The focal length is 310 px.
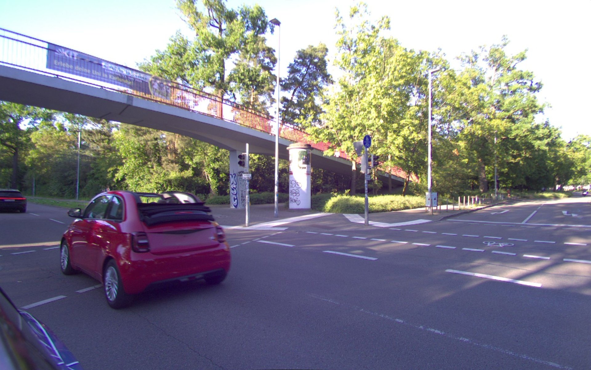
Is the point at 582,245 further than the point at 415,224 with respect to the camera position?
No

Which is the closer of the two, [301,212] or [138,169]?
[301,212]

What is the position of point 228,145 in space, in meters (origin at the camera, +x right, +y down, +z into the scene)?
(-4.10, -2.46, 20.06)

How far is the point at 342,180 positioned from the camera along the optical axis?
120 feet

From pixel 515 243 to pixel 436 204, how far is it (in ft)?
33.8

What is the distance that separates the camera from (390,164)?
3053 cm

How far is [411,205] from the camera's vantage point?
22.0m

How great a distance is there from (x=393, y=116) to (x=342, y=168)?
1054cm

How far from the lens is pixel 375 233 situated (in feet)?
38.1

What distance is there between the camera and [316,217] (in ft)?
53.9

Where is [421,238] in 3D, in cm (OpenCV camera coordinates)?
(439, 177, 1030)

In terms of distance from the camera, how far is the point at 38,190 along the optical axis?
60.8 metres

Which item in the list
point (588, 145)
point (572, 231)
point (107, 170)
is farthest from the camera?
point (588, 145)

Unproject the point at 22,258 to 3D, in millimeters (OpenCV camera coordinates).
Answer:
(-5824, 1561, 6653)

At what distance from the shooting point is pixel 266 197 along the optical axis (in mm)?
26351

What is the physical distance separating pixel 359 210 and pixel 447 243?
29.6 feet

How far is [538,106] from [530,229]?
37048mm

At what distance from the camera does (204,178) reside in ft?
107

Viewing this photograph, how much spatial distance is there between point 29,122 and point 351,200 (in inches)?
2715

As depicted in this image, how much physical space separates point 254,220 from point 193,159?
664 inches

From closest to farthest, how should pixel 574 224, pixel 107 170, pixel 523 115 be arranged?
pixel 574 224
pixel 107 170
pixel 523 115

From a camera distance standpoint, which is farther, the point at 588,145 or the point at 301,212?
the point at 588,145

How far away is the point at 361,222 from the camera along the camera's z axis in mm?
14553
